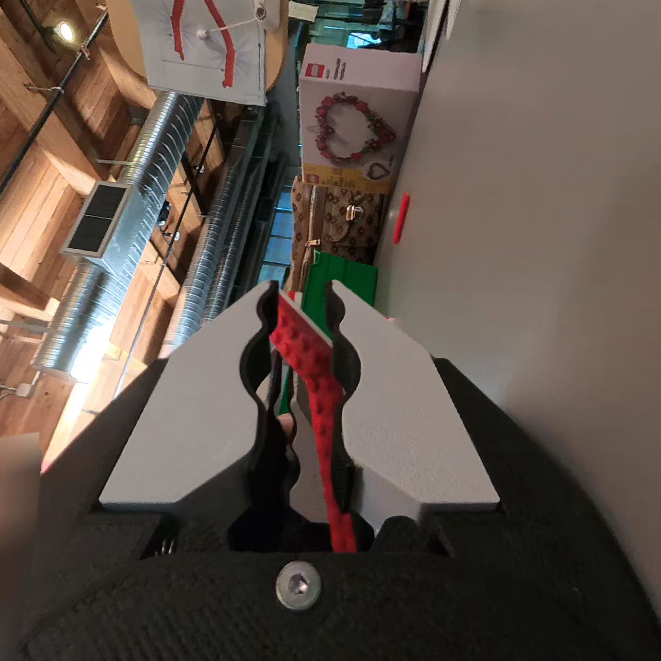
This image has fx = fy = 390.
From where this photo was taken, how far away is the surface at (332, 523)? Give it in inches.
5.8 inches
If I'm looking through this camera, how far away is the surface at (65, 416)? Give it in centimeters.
298.7 centimeters
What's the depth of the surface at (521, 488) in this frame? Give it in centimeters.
6.9 centimeters
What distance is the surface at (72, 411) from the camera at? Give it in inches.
119.8 inches
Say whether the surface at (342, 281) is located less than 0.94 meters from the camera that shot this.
yes
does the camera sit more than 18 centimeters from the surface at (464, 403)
no
